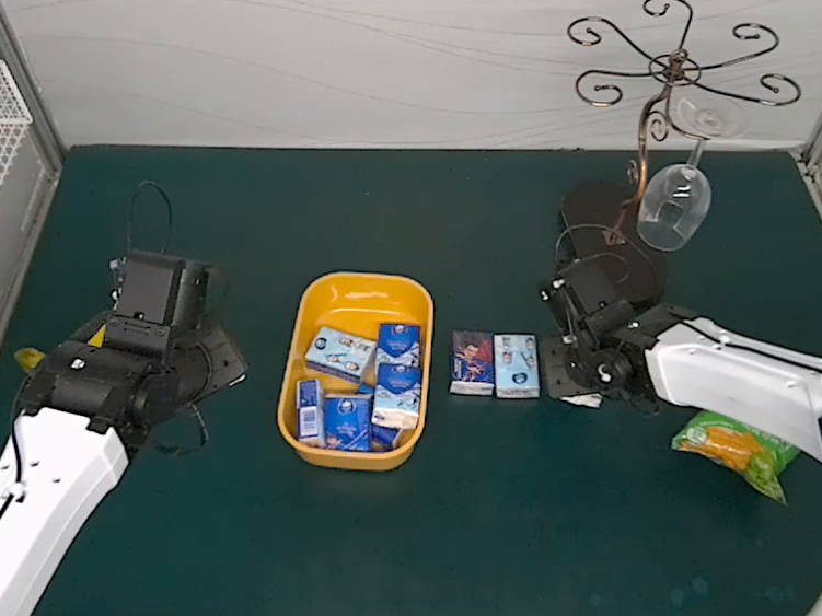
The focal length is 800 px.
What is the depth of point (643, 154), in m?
0.991
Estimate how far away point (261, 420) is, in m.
0.887
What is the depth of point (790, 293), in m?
1.084
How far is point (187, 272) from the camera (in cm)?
61.4
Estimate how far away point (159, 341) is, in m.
0.587
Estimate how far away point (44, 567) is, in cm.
47.0
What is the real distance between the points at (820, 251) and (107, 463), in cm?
100.3
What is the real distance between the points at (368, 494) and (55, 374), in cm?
46.3
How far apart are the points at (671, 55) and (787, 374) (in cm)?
42.2
